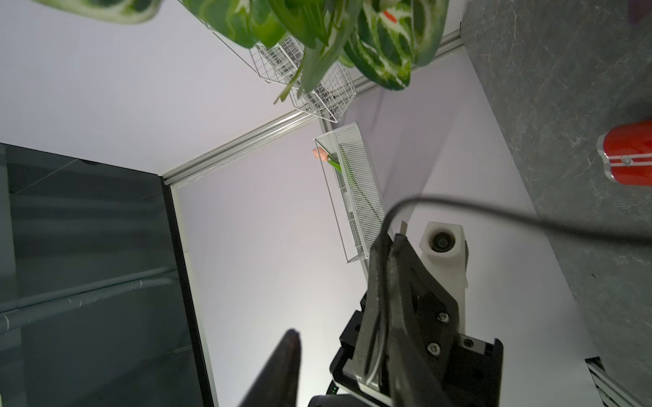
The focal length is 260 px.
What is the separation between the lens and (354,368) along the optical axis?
0.078 metres

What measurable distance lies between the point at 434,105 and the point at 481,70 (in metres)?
0.130

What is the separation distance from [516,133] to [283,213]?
58.9 centimetres

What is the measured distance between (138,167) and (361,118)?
0.670m

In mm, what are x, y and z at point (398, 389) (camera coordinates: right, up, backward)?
(22, -51, -77)

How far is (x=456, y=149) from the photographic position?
2.027 feet

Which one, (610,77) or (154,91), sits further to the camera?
(154,91)

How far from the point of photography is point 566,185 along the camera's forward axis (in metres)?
0.381

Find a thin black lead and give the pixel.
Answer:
(493, 211)

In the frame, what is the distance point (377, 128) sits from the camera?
692mm

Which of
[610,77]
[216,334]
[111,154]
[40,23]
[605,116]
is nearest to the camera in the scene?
[610,77]

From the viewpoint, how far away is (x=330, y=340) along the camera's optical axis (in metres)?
0.703

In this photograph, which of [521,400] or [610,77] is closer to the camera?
[610,77]

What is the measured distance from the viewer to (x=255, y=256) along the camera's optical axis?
795 millimetres

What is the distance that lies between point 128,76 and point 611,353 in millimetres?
968

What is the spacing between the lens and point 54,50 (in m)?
0.431

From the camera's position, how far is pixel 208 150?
82.7 centimetres

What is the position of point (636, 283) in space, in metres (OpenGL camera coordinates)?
(0.394, -0.095, -0.308)
